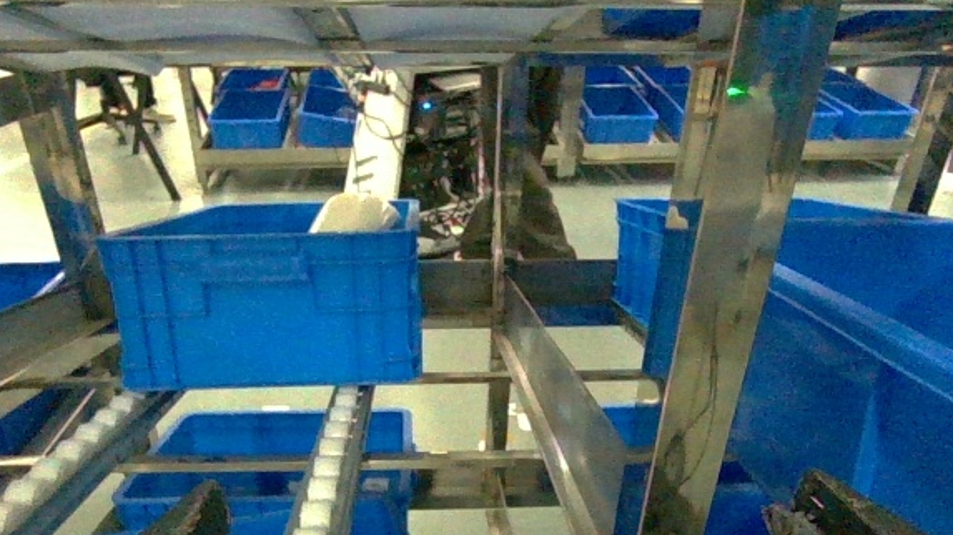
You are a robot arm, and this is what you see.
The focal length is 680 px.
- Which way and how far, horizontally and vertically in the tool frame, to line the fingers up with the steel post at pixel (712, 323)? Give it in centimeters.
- 11.5 cm to the right; 7.8 cm down.
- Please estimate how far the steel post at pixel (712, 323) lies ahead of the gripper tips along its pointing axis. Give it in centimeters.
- 20.6 cm.
